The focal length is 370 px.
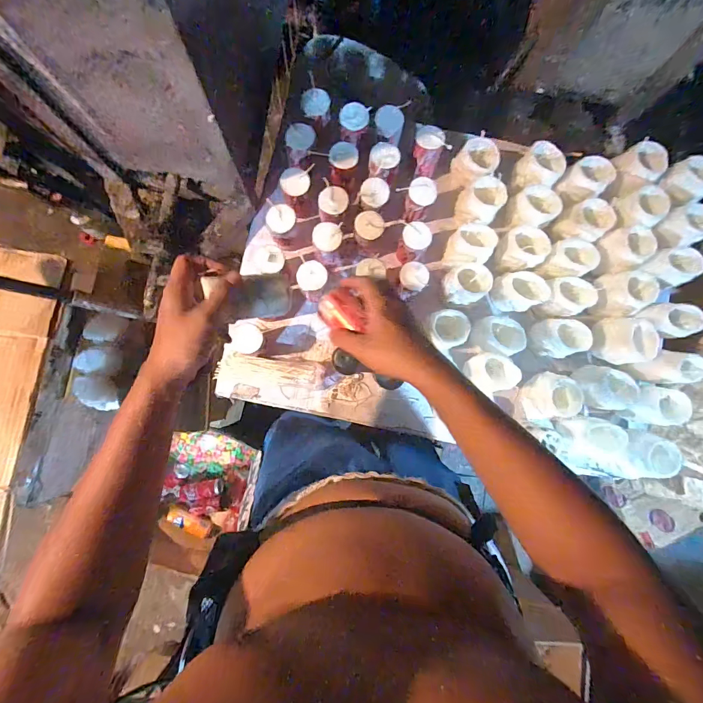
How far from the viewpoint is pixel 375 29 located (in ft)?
3.761

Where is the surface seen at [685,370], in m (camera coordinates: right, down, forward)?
(0.578, 0.033, 0.648)

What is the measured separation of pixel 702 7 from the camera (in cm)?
52.4

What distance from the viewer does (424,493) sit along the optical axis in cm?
45.7

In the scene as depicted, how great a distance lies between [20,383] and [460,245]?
2.300 ft

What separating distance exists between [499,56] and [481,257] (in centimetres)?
40.8

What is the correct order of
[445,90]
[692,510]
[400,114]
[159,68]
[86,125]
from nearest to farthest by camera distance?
1. [159,68]
2. [86,125]
3. [400,114]
4. [445,90]
5. [692,510]

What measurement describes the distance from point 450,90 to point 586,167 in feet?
1.161

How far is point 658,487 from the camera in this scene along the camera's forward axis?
0.998 metres

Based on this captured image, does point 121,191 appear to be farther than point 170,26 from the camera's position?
Yes

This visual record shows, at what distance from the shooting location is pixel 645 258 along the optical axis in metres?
0.647

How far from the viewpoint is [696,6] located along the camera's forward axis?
20.65 inches

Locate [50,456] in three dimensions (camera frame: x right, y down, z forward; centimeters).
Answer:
(-57.0, 19.9, 70.7)

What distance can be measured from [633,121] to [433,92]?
1.348 ft

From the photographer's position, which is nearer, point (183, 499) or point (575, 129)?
point (575, 129)

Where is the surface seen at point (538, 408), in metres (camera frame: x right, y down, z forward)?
(0.347, 0.105, 0.692)

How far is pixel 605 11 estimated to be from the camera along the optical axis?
1.841 ft

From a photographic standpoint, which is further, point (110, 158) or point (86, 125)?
point (110, 158)

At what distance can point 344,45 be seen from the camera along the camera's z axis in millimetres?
890

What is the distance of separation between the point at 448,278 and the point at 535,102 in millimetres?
382

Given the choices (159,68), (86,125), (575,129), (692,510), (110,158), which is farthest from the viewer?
(692,510)

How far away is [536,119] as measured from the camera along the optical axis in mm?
728

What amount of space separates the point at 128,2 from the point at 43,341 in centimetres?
42.1
